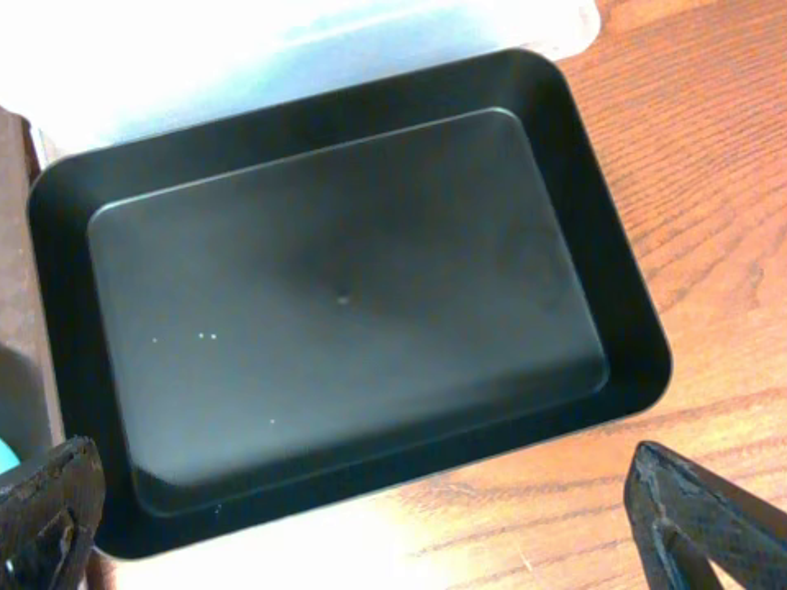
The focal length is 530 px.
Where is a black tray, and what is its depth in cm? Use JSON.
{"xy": [350, 310], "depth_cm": 28.1}
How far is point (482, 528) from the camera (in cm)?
26.4
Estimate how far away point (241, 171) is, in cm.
29.4
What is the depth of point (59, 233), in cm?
26.5
